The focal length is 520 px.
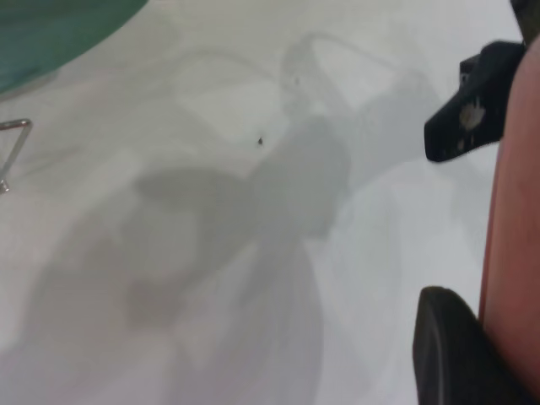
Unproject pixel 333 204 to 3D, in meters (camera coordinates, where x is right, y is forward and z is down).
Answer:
(0.031, 0.277, -0.002)

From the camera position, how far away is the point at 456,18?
0.344 m

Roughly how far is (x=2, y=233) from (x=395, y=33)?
244mm

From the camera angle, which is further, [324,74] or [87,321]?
[324,74]

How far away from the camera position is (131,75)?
234 mm

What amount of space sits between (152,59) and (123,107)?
28mm

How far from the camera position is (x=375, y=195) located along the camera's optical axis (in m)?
0.291

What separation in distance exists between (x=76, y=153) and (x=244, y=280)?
9.3cm

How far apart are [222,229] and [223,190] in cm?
1.9

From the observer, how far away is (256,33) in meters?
0.271

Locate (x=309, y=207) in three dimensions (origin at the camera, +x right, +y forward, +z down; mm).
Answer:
(17, 269, -1)

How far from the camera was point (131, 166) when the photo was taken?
227mm

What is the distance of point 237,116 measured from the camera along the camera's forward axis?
10.15 inches

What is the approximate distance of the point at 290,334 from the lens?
0.252 metres

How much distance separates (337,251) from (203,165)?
84 millimetres

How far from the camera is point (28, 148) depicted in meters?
0.207

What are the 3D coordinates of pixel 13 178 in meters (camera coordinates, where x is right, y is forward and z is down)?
(-0.102, 0.203, -0.012)

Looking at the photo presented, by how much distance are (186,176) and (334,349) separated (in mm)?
114

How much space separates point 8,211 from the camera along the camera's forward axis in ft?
0.657
